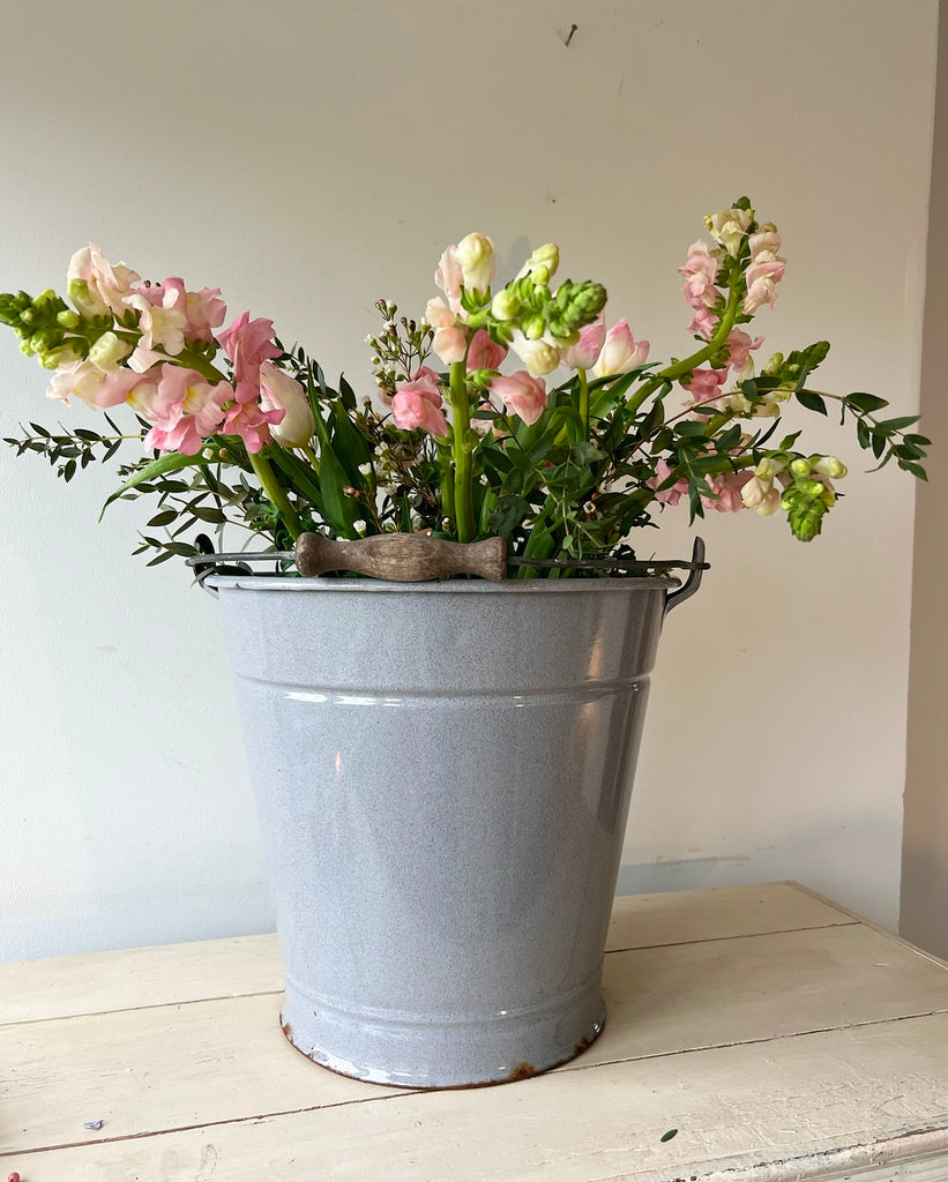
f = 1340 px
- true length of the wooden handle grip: 0.112 m
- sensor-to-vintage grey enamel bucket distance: 0.756 m
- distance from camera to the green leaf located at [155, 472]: 0.772 m
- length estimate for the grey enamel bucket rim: 0.262 m
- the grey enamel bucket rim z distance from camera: 0.730 m
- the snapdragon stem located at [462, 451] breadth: 0.009 m
